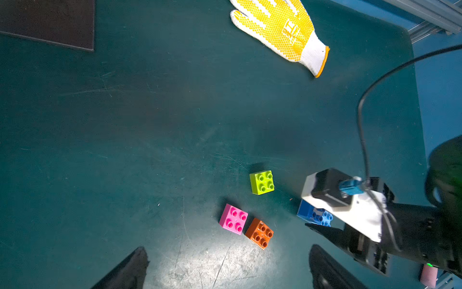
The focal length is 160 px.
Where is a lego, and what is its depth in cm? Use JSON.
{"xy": [233, 219], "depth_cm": 23.5}
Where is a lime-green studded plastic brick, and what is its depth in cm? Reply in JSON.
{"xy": [262, 184], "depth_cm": 25.6}
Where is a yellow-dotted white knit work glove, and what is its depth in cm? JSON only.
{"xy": [276, 21], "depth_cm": 29.1}
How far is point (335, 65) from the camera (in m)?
0.36
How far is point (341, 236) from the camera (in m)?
0.22
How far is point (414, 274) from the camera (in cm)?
42.4
